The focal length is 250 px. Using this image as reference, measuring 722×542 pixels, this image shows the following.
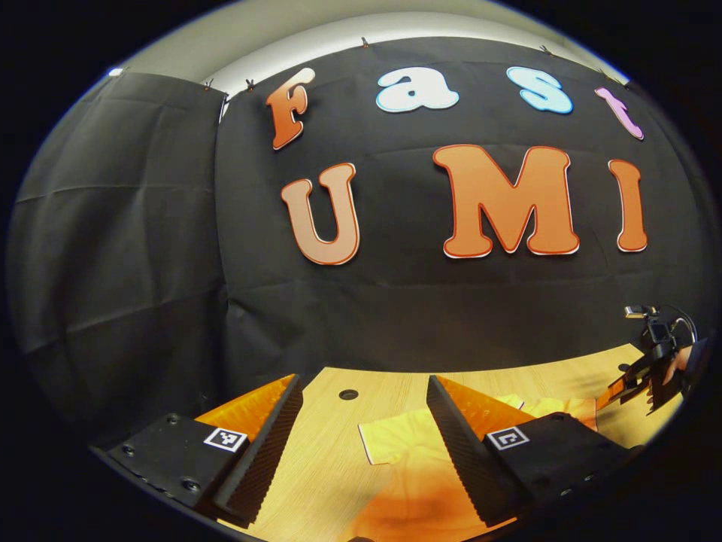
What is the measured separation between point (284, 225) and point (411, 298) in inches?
17.90

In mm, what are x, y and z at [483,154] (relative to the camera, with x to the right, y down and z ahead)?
(313, -341, 490)

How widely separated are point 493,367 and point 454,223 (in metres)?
0.502

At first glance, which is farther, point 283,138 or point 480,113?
point 283,138

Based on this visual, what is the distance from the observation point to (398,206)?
60.7 centimetres

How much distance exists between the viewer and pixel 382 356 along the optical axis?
718 mm

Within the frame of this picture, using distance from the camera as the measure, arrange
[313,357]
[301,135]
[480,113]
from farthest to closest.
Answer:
[313,357], [301,135], [480,113]

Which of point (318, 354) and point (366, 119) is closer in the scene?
point (366, 119)

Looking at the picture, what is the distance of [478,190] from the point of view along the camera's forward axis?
0.517 m

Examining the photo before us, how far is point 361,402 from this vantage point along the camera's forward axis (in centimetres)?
56.5

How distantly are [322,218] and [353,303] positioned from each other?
0.296 meters

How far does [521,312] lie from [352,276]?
0.491m

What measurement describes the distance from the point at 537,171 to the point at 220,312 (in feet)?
3.600

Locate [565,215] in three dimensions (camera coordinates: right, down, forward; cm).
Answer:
(49.8, -15.8, 41.1)

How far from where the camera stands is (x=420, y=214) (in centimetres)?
59.7

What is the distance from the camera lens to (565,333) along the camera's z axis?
494 mm

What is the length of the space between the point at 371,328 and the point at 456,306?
26.2 centimetres

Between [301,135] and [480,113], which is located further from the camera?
[301,135]

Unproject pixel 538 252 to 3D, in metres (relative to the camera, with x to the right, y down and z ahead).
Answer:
(0.443, -0.055, 0.479)

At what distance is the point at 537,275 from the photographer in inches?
19.62

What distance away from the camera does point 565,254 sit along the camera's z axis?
439 mm

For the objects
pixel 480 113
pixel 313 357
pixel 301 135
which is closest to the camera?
pixel 480 113

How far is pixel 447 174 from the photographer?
0.552 m
